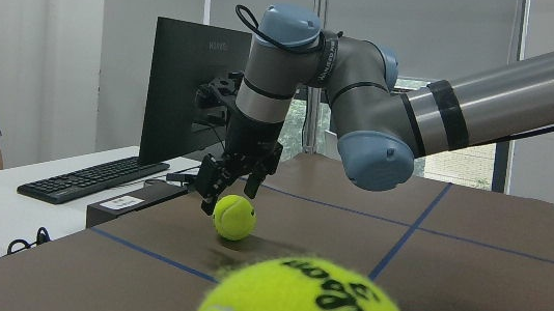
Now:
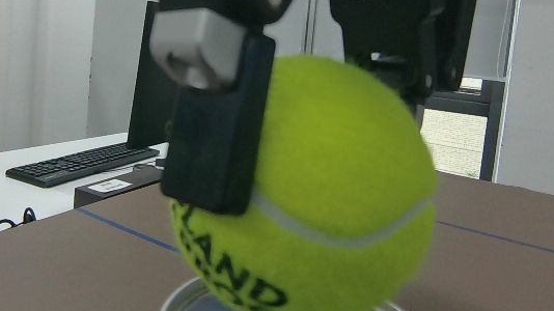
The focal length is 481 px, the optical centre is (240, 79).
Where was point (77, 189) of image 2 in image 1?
[89, 206]
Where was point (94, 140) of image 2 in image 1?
[104, 154]
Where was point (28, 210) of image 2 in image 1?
[41, 230]
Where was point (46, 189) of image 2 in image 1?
[57, 205]
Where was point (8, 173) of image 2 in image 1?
[20, 190]
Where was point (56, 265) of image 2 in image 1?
[72, 288]
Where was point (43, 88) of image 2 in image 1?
[52, 102]
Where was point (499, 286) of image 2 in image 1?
[522, 304]
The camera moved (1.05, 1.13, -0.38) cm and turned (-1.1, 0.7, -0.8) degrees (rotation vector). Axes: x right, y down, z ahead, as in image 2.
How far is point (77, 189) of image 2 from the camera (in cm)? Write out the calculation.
Match in image 1: (89, 206)
Lens distortion: small
Without the rotation = (89, 206) rotated by (1.1, -0.7, 0.8) degrees = (82, 194)
Parallax in x = 82 - 77 = 5 px, too small to triangulate
Estimated depth ≈ 94.6 cm
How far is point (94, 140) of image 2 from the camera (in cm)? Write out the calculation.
Match in image 1: (104, 154)
Lens distortion: small
Without the rotation = (104, 154) rotated by (1.1, -0.7, 0.8) degrees = (97, 143)
Parallax in x = 97 - 94 = 3 px, too small to triangulate
Estimated depth ≈ 162.3 cm
